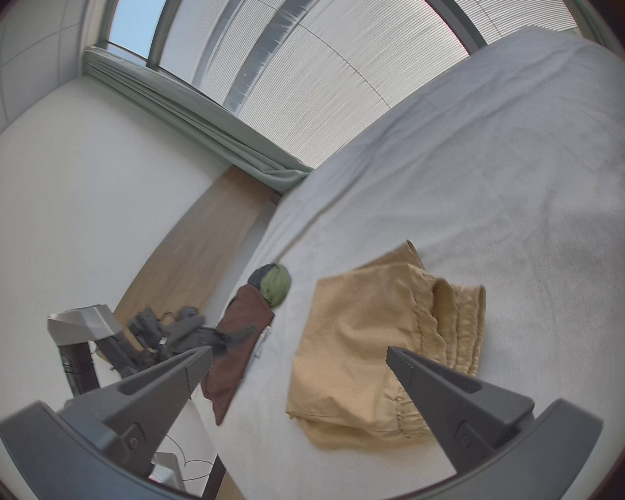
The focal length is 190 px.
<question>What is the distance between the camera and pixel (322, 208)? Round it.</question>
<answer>I'd estimate 65 cm.</answer>
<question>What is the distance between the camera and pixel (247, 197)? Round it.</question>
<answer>I'd estimate 129 cm.</answer>
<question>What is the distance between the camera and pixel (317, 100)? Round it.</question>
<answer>I'd estimate 95 cm.</answer>
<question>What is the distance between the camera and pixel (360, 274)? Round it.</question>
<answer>I'd estimate 28 cm.</answer>
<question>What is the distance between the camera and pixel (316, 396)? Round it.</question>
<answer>I'd estimate 20 cm.</answer>
